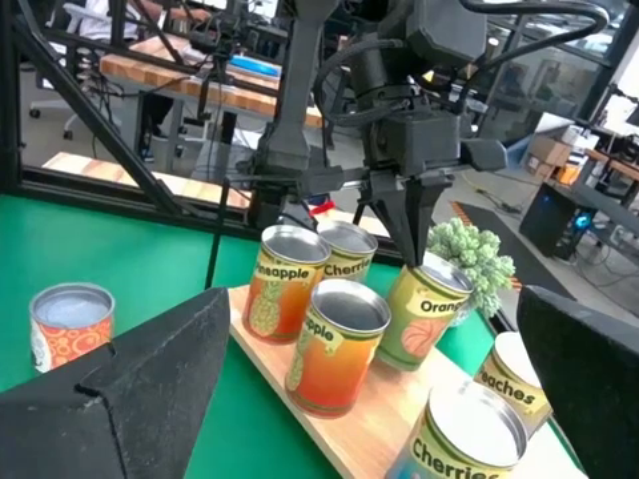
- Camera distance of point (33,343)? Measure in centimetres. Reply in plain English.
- Relative to the camera, point (33,343) sits at a depth of 37.8 cm.
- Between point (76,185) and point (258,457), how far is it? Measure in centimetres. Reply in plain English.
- The distance separating point (258,457) and point (76,185) is roughly 49.7 cm.
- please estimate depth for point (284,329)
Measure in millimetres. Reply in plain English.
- From the viewpoint of this photo, point (284,329) is 426 mm away.
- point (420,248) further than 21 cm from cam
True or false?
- True.
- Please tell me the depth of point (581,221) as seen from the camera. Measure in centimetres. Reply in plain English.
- Point (581,221) sits 331.1 cm from the camera.
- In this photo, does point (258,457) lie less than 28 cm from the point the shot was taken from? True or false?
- False.
